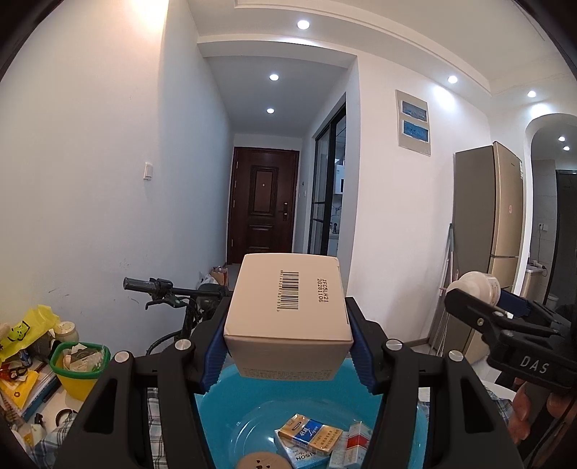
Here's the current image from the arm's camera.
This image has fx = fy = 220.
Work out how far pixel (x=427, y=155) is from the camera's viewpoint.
around 1.38 m

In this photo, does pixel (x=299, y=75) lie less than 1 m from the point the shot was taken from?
no

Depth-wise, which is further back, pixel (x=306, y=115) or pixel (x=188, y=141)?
pixel (x=306, y=115)

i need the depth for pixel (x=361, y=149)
around 1.34 m

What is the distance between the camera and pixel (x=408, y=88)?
around 1.28 m

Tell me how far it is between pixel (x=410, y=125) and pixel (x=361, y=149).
around 0.51 m

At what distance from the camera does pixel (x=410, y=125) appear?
around 1.33 m

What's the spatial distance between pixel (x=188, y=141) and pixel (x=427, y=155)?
around 1.90 m

